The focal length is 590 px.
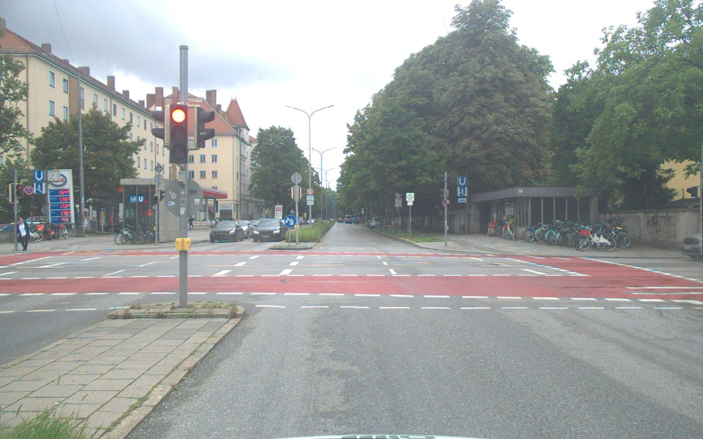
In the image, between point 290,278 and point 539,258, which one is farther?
point 539,258

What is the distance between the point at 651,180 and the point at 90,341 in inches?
1228

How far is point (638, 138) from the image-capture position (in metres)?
30.5

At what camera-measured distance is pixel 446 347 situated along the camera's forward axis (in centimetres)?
700

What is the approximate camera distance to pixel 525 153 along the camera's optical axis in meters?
46.9

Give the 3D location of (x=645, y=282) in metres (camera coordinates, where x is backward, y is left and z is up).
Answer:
(-14.02, -6.84, -1.50)

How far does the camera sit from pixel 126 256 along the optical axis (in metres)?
24.2

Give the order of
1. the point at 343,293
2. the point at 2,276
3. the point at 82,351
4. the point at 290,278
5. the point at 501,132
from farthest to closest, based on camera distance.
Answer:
the point at 501,132
the point at 2,276
the point at 290,278
the point at 343,293
the point at 82,351

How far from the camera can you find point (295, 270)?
669 inches

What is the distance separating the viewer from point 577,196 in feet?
107

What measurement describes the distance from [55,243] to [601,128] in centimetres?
3100

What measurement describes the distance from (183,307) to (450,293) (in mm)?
5325

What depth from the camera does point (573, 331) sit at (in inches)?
318

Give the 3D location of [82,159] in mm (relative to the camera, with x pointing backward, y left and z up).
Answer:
(-44902, 20878, 4090)

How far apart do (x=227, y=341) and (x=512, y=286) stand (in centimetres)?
800

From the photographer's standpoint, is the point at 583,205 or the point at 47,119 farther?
the point at 47,119

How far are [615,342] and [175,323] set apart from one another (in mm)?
5841

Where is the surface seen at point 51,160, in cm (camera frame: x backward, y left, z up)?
(-4970, 2572, 445)

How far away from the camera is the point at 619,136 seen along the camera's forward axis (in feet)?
89.8

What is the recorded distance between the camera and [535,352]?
269 inches

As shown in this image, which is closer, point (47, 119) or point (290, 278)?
point (290, 278)

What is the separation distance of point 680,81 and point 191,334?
954 inches

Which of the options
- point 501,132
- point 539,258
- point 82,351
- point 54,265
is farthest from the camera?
point 501,132
